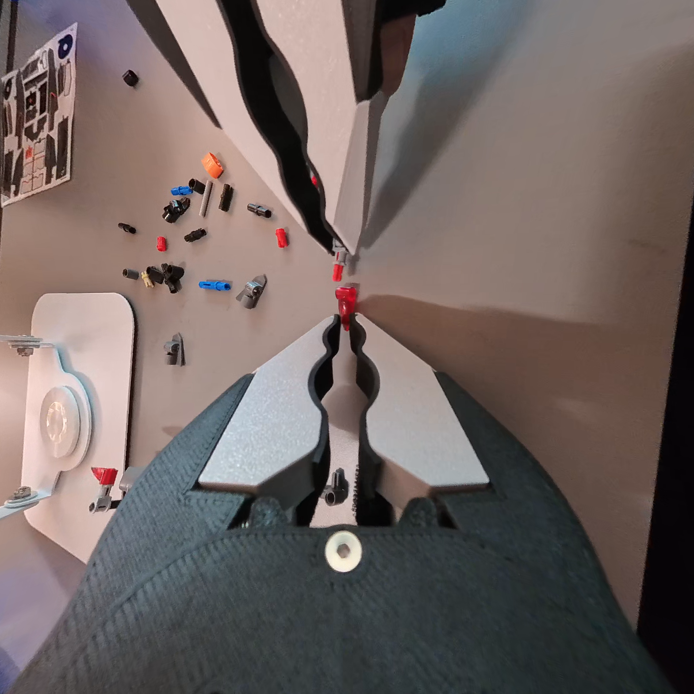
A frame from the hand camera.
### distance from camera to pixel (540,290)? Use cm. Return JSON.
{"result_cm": 12.0}

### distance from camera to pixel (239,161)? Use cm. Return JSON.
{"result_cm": 19.0}

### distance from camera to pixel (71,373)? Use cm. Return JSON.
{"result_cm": 26.2}

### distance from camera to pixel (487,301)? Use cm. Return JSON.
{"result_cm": 12.8}

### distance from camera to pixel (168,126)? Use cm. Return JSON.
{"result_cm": 22.0}

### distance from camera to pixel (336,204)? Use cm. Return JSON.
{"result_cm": 11.5}

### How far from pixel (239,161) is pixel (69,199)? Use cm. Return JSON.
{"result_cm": 21.4}

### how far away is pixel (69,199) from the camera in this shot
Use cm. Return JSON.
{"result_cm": 27.8}

